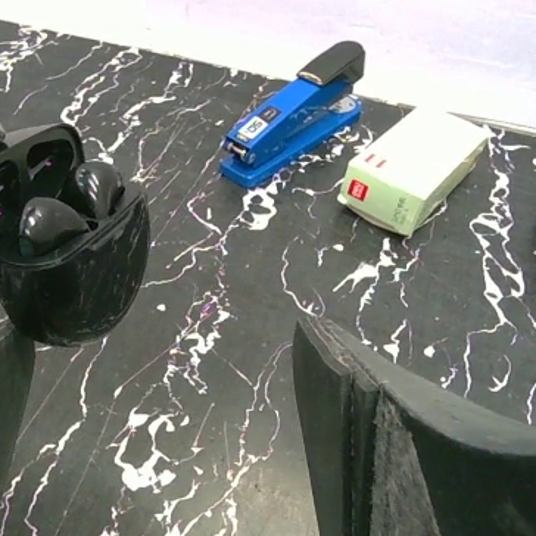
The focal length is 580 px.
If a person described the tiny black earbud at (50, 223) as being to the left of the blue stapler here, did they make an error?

no

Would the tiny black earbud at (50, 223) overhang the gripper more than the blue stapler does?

no

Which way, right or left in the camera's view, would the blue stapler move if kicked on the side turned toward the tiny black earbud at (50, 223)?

right

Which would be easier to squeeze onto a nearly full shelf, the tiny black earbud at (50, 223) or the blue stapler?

the tiny black earbud

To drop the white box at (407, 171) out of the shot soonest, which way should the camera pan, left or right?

left

